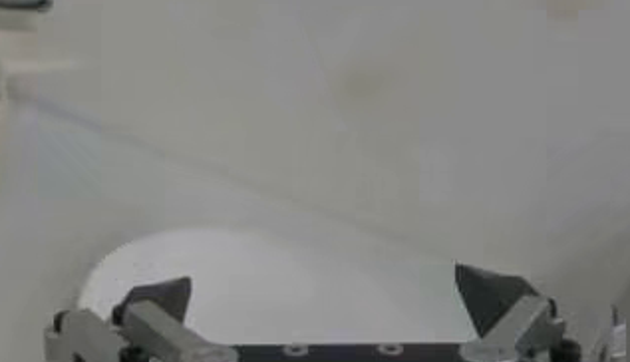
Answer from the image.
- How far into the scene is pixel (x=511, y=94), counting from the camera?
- roughly 27.6 inches
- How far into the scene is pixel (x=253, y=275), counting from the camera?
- roughly 18.4 inches
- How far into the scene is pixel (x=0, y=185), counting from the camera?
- roughly 18.9 inches
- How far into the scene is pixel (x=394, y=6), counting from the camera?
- roughly 26.3 inches
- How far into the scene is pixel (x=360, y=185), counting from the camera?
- roughly 28.1 inches
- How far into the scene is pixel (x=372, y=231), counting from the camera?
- roughly 28.1 inches
